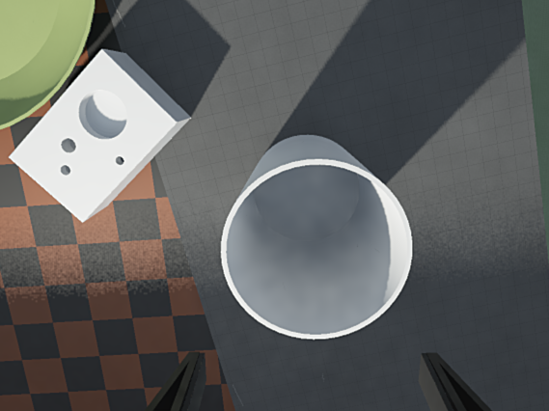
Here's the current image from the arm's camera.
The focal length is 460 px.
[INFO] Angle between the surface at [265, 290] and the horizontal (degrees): 89 deg
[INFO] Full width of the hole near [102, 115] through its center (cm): 3.2 centimetres
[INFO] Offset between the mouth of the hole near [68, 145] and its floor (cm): 1.3 centimetres
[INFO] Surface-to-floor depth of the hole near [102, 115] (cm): 1.1 centimetres
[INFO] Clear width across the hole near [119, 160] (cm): 0.6 centimetres
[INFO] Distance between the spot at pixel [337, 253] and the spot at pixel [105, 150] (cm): 17.5 centimetres
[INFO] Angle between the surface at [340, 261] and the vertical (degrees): 1 deg
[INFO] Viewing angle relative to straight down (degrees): 15 deg
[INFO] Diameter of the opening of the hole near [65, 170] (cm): 0.7 centimetres
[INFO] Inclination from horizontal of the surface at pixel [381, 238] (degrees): 89 deg
